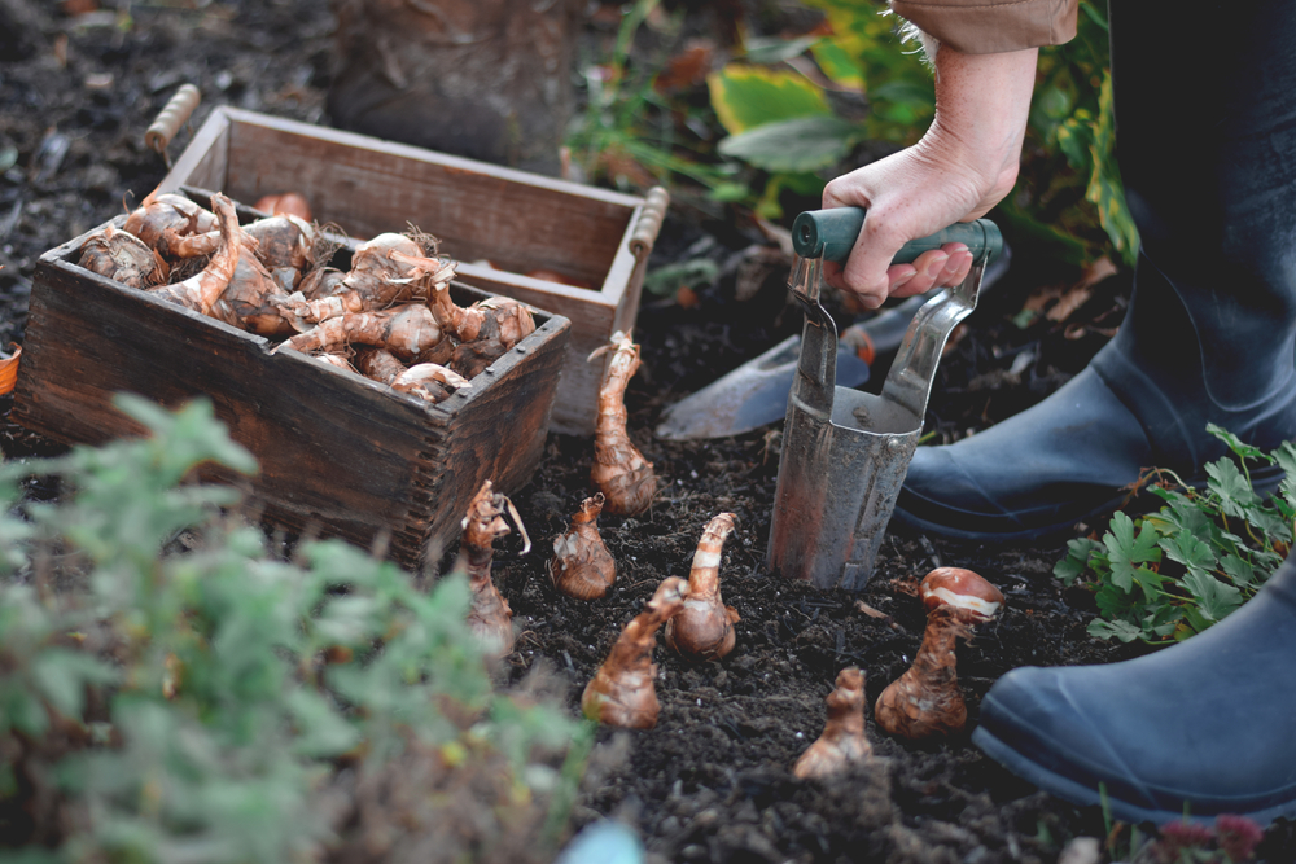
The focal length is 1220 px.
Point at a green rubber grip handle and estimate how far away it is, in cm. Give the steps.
Location: (852, 220)
Edge pixels: (792, 233), (1002, 241)
Apparent size = √((1002 − 792)² + (241 − 233)²) = 210 px
Physical size ≈ 11.5 cm
Depth = focal length × physical size / apparent size = 1220 × 11.5 / 210 = 66.8 cm
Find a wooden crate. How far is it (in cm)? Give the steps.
Location: (288, 409)
Edge pixels: (23, 343), (533, 468)
Apparent size = √((533 − 23)² + (468 − 343)²) = 525 px
Physical size ≈ 30.3 cm
Depth = focal length × physical size / apparent size = 1220 × 30.3 / 525 = 70.4 cm
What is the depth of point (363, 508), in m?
0.705
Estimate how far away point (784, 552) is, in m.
0.764
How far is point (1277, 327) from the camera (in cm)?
76.1
